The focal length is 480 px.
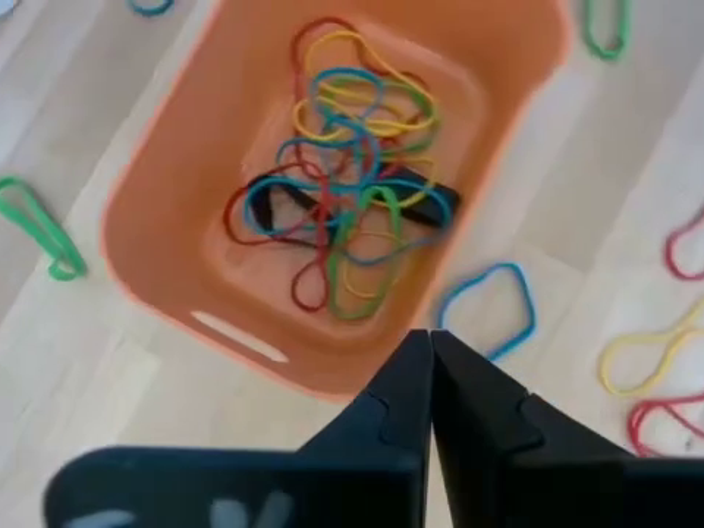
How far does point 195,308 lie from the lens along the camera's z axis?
0.21 metres

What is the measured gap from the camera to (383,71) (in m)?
0.28

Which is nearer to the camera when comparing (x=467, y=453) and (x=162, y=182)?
(x=467, y=453)

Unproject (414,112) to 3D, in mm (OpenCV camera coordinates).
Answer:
(36, -88, 276)

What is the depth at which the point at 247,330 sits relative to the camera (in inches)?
8.85

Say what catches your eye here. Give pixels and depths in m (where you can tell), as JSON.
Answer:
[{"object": "blue band", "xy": [486, 299]}, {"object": "orange bin", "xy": [160, 233], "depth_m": 0.235}]

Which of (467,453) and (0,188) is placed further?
(0,188)

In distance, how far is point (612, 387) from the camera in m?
0.26

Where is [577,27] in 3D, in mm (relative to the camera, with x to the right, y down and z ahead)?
(134, -141, 277)

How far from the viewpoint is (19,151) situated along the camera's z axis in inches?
11.36

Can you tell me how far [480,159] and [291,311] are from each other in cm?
13.3

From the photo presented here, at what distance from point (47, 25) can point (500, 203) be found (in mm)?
293

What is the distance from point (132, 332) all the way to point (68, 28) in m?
0.19

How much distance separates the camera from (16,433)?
275mm

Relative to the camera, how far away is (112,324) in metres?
0.28

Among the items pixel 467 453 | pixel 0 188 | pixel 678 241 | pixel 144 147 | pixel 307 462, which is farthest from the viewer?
pixel 0 188

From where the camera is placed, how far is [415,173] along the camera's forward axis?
0.819 ft

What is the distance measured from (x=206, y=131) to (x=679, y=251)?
26.8 cm
